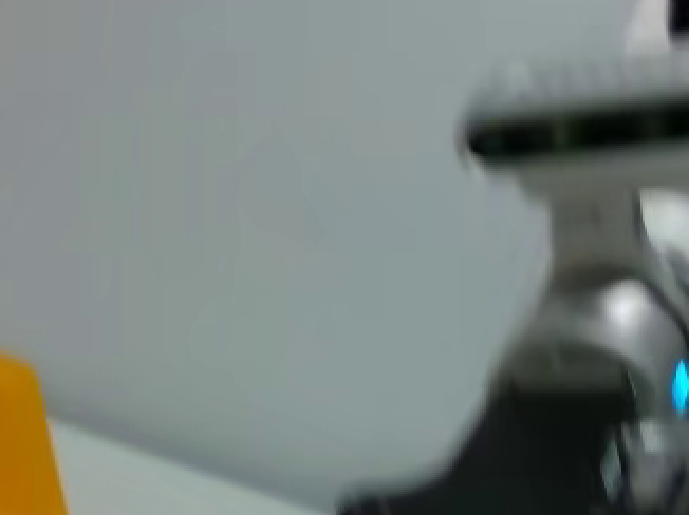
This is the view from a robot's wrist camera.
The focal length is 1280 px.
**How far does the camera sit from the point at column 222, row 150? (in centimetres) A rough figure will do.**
83 centimetres

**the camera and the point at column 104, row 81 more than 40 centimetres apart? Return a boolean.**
True

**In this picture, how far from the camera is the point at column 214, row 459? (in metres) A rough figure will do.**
0.86 metres

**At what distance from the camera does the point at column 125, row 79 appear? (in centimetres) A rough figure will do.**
83 centimetres

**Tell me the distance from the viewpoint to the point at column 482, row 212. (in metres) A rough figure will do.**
0.83 metres

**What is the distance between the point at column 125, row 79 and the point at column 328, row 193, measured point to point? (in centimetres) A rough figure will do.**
15 centimetres

